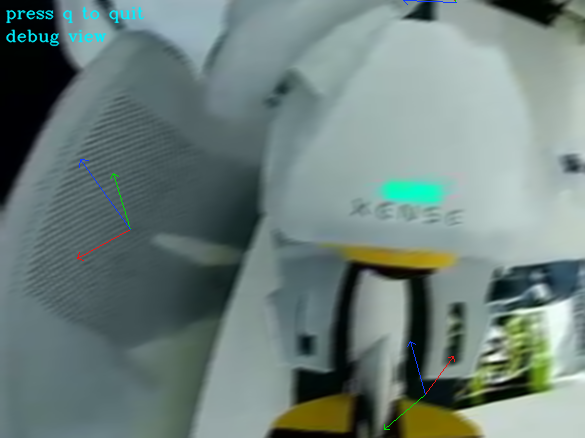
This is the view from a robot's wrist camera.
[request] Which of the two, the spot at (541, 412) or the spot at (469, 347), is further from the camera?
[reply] Given the spot at (541, 412) and the spot at (469, 347), the farther one from the lens is the spot at (541, 412).
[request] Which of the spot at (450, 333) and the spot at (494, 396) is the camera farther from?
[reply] Of the spot at (450, 333) and the spot at (494, 396), the one sitting further away is the spot at (494, 396).
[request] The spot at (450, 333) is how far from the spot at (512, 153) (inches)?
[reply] The direct distance between the spot at (512, 153) and the spot at (450, 333) works out to 3.5 inches.
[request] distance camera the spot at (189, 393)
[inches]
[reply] From the lens, the spot at (189, 393) is about 12.5 inches away.
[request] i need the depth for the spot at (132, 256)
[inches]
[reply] The spot at (132, 256) has a depth from the camera of 10.6 inches.
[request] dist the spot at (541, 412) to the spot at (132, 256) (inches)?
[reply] Going straight from the spot at (541, 412) to the spot at (132, 256) covers 14.7 inches.
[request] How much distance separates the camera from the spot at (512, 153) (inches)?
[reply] The distance between the lens and the spot at (512, 153) is 2.1 inches.
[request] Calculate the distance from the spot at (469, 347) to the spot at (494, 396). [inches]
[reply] The spot at (494, 396) lies at a distance from the spot at (469, 347) of about 6.4 inches.
